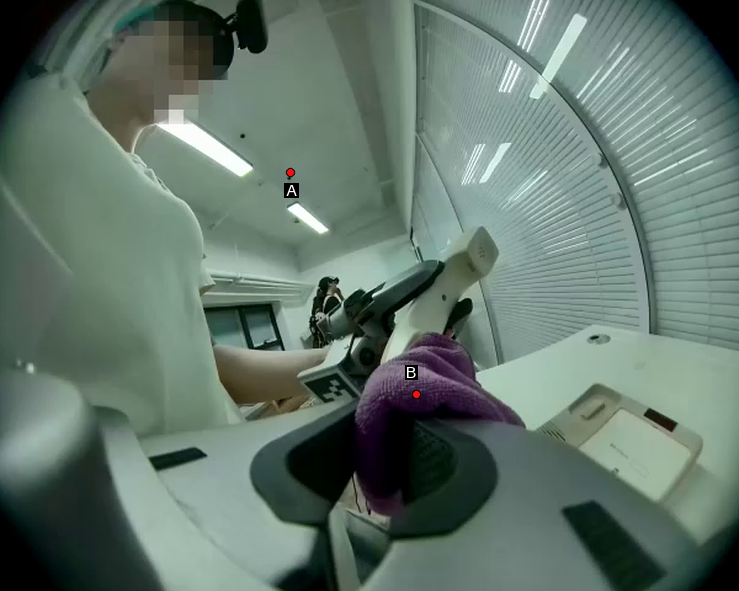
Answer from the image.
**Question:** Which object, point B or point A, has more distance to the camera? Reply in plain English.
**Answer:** Point A lies farther out.

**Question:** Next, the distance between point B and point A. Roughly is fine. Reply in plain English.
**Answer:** About 3.6 m apart.

